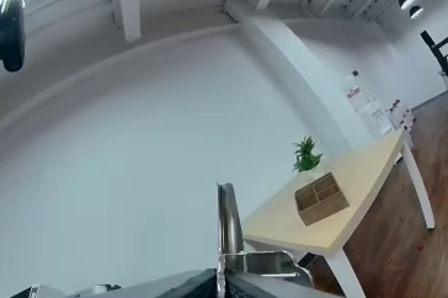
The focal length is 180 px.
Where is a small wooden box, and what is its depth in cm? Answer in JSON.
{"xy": [319, 198], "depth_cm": 68.1}
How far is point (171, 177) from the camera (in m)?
1.369
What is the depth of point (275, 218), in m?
1.013
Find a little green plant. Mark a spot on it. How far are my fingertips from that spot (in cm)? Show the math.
Where the fingertips would meet: pixel (210, 264), depth ≈ 10.7 cm
Little green plant: pixel (307, 153), depth ≈ 106.0 cm
Ahead = object depth - fingertip depth = 106.0 - 10.7 = 95.3 cm
Right of the fingertips ≈ 52.5 cm
Down from the fingertips ≈ -20.0 cm
Straight-line distance = sqrt(ahead^2 + right^2 + down^2) = sqrt(95.3^2 + 52.5^2 + (-20.0)^2) = 110.6 cm
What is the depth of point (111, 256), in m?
1.147
